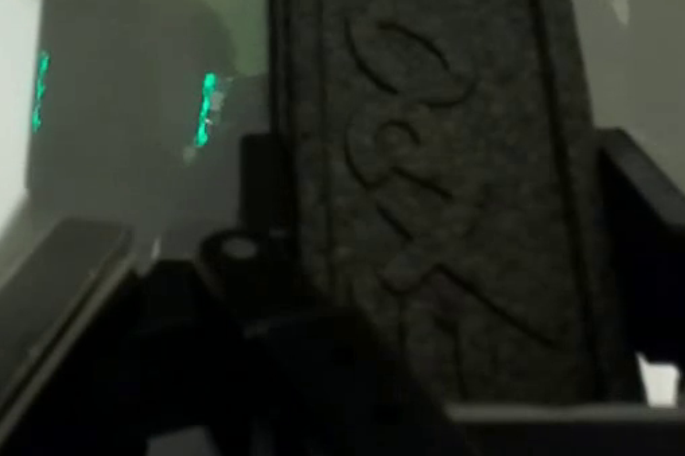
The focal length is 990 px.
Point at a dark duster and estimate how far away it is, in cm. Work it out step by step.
Location: (432, 51)
Endpoints: (289, 174), (592, 123)
Size in the image = √((592 - 289)² + (174 - 123)²) = 307 px
Real size ≈ 4.9 cm
Depth = focal length × real size / size in the image = 990 × 4.9 / 307 = 15.8 cm
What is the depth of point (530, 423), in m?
0.096
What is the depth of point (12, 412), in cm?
9.3
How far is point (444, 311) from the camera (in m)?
0.144
